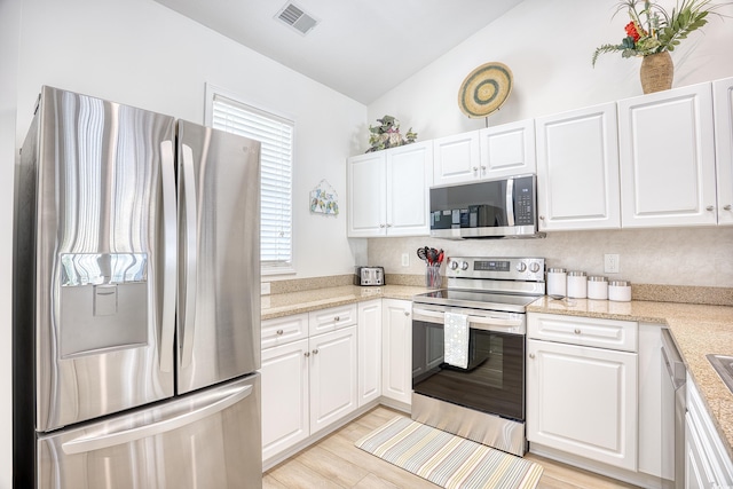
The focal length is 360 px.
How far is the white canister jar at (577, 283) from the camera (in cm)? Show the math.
Opposite edges: (576, 270), (576, 298)
Real span ~ 18.5 cm
Span in the image = 298 - 270 = 28 px
Depth = focal length * real span / span in the image = 360 * 18.5 / 28 = 237.9 cm
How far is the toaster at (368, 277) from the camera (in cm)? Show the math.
Opposite edges: (354, 276), (385, 276)
Real span ~ 27.6 cm
Span in the image = 385 - 354 = 31 px
Depth = focal length * real span / span in the image = 360 * 27.6 / 31 = 320.5 cm
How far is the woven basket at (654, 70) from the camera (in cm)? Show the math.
Opposite edges: (656, 53), (656, 92)
Real span ~ 22.3 cm
Span in the image = 92 - 53 = 39 px
Depth = focal length * real span / span in the image = 360 * 22.3 / 39 = 205.8 cm
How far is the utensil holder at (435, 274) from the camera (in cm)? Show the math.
Opposite edges: (434, 264), (434, 289)
Real span ~ 21.7 cm
Span in the image = 289 - 264 = 25 px
Depth = focal length * real span / span in the image = 360 * 21.7 / 25 = 312.5 cm
